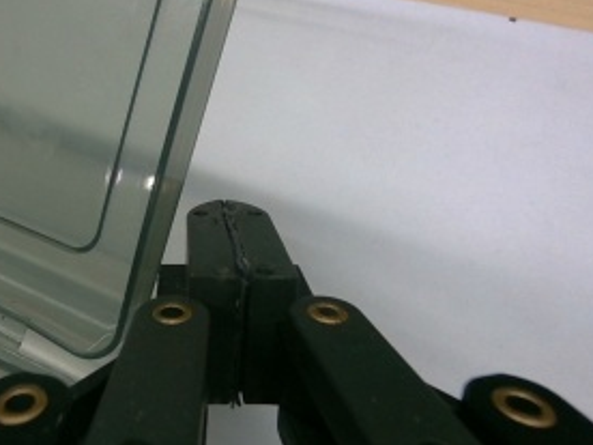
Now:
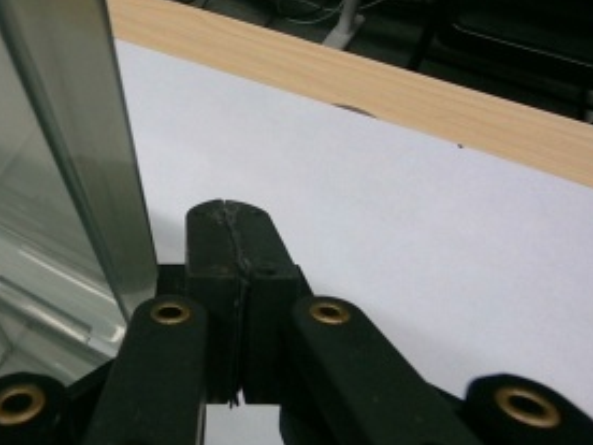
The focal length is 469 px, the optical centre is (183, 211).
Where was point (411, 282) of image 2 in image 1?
[466, 200]
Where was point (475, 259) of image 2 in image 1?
[548, 160]
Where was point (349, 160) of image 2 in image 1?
[370, 53]
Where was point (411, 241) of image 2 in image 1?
[461, 147]
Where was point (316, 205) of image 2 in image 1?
[334, 114]
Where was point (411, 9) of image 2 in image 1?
out of view
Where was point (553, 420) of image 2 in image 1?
on the gripper
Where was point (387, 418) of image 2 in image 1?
on the gripper
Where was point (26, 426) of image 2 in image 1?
on the gripper
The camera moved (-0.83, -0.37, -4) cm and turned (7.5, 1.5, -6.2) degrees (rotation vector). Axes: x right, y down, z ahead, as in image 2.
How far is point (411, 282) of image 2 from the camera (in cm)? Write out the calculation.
In image 1: (466, 200)
Lens distortion: small
With the camera's turn undone = (466, 200) rotated by (-7.5, -1.5, 6.2) degrees = (448, 291)
Shift in x = 448 − 411 = 37 px
Pixels from centre = 448 − 183 = 265 px
Depth = (focal length × move right − pixels from centre × move ahead) ÷ shift = (469 × (-0.83) − 265 × (-4)) ÷ 37 = (-389.27 − (-1060)) ÷ 37 = 670.73 ÷ 37 = 18.1 cm
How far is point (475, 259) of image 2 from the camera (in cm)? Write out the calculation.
In image 1: (548, 160)
Lens distortion: small
With the camera's turn undone = (548, 160) rotated by (-7.5, -1.5, 6.2) degrees = (529, 260)
Shift in x = 529 − 475 = 54 px
Pixels from centre = 529 − 183 = 346 px
Depth = (focal length × move right − pixels from centre × move ahead) ÷ shift = (469 × (-0.83) − 346 × (-4)) ÷ 54 = (-389.27 − (-1384)) ÷ 54 = 994.73 ÷ 54 = 18.4 cm
